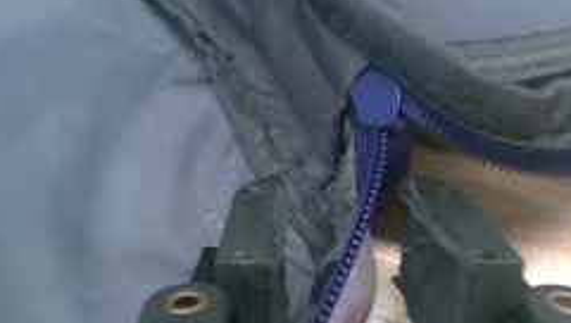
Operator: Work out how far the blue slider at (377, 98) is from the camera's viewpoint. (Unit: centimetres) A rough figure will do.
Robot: 11
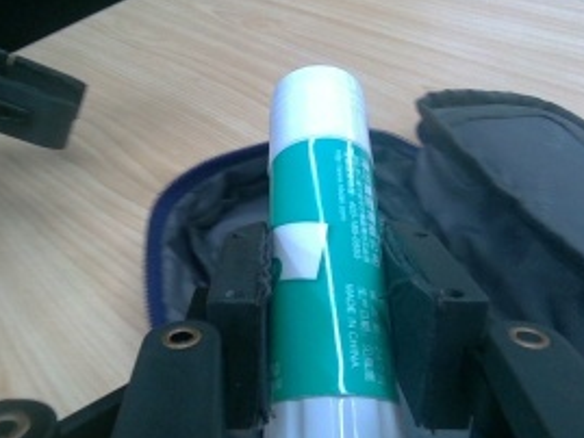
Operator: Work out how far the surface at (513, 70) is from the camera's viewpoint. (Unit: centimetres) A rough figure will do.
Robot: 32
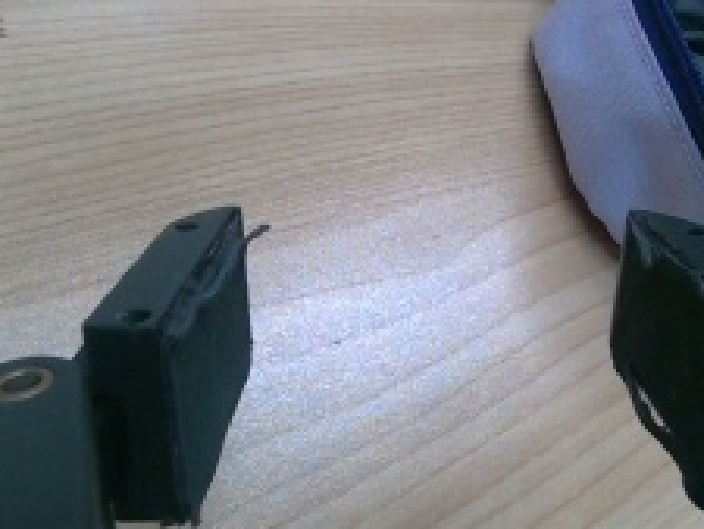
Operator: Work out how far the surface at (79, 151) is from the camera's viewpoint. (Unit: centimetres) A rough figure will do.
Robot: 15
